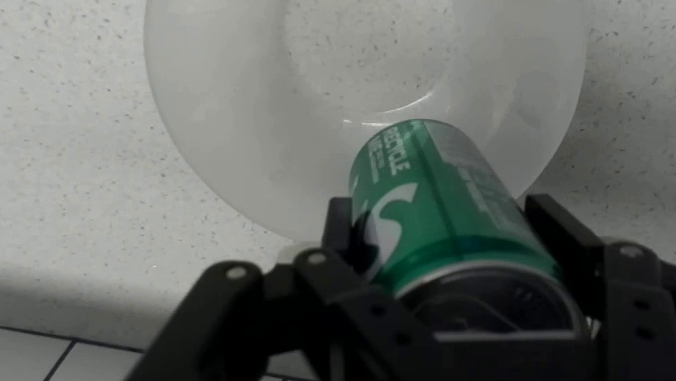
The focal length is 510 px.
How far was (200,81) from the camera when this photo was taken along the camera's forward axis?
260 mm

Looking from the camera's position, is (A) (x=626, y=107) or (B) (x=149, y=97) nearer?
(A) (x=626, y=107)

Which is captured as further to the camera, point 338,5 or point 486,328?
point 338,5

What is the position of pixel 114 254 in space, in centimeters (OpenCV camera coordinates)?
(-18.5, 5.2, 42.2)

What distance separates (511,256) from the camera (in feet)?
0.386

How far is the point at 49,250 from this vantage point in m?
0.430

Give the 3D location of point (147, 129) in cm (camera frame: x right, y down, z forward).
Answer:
(-13.5, -4.3, 35.8)

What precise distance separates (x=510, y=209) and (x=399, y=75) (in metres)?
0.193

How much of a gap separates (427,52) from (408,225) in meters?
0.200

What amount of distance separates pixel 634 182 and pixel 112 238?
15.39 inches

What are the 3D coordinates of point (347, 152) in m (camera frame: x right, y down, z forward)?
(0.006, -0.025, 0.327)

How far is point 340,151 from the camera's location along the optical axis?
327 mm

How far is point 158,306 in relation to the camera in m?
0.449

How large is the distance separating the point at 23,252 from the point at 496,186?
427 millimetres

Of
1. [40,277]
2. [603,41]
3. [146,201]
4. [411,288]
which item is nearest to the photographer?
[411,288]

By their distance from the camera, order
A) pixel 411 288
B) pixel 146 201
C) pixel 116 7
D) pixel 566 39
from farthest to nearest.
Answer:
1. pixel 146 201
2. pixel 116 7
3. pixel 566 39
4. pixel 411 288

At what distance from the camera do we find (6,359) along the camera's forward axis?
0.468 meters

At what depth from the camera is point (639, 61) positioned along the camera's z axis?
0.294m

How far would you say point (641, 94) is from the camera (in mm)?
304

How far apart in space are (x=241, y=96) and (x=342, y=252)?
18.7cm

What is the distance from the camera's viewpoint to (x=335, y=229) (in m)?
0.142

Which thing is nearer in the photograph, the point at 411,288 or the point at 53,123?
the point at 411,288

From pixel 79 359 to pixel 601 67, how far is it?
1.604 ft
